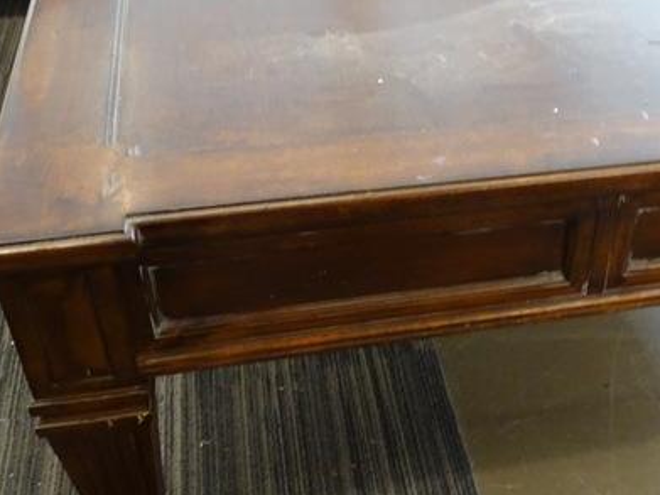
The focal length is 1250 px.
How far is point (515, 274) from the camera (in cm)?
135.0
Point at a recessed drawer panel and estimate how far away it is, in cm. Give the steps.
Pixel: (370, 269)
Edges: (151, 289), (589, 245)
Apparent size = sqrt((589 - 151)^2 + (289 - 245)^2) = 440 px
Actual size: about 45.3 cm
Depth = focal length * actual size / apparent size = 1250 * 45.3 / 440 = 128.7 cm
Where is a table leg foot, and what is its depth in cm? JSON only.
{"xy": [117, 475], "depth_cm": 136.1}
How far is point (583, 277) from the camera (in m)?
1.361
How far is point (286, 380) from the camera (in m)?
1.772
